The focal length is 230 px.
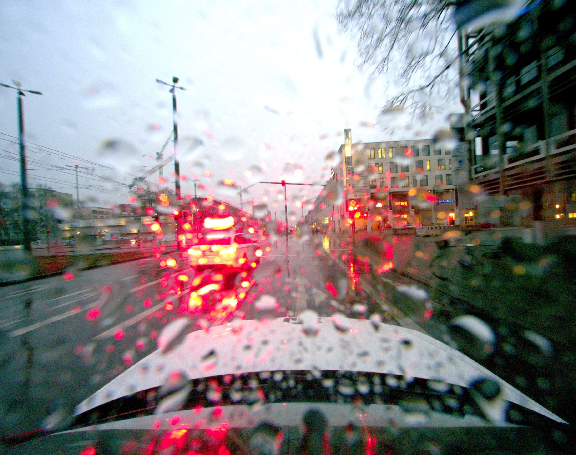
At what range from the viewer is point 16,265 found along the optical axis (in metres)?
12.9

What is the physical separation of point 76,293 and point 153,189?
1551cm

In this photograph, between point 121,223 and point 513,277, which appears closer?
point 513,277

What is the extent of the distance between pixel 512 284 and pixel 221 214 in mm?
8198

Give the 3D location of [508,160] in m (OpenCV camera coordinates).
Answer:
(13.07, -3.90, 13.06)

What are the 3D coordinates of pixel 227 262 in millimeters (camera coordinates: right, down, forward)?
(-2041, 1186, 7925)

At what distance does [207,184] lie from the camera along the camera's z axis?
21.3 m

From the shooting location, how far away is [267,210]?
49.7 metres

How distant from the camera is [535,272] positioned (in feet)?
19.4

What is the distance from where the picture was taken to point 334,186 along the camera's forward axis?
66.6 feet

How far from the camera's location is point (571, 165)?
35.3 ft

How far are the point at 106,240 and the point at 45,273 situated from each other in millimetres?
70510

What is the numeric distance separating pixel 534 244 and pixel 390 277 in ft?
21.2

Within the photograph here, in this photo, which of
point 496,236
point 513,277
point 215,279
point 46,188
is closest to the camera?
point 513,277

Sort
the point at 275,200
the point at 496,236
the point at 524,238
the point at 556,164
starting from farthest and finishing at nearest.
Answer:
the point at 275,200, the point at 496,236, the point at 556,164, the point at 524,238

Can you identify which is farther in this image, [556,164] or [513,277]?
[556,164]

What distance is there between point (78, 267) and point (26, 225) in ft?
56.2

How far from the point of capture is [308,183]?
20770 mm

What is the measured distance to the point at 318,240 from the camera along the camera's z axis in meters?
66.5

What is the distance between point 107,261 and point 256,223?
3695 cm

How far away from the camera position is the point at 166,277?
785cm

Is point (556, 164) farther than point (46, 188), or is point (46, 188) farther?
point (46, 188)

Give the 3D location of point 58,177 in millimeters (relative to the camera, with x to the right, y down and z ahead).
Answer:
(-19737, -4225, 20959)
